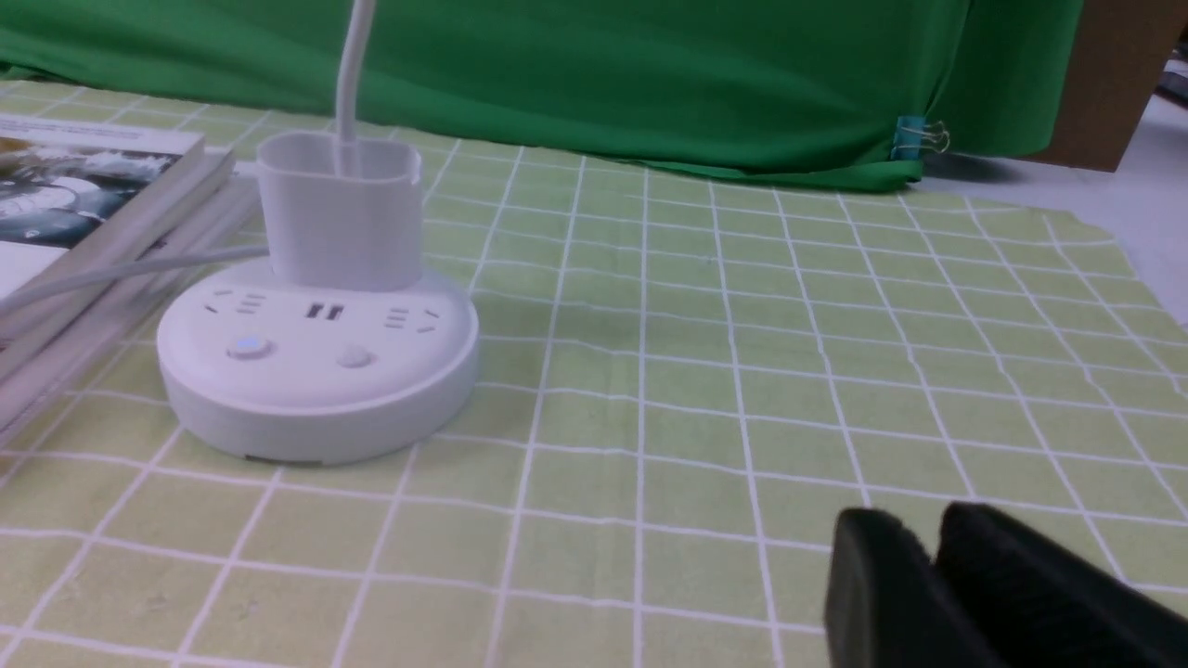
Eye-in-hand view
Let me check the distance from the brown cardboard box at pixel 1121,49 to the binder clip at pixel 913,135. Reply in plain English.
Close to 23.1 cm.
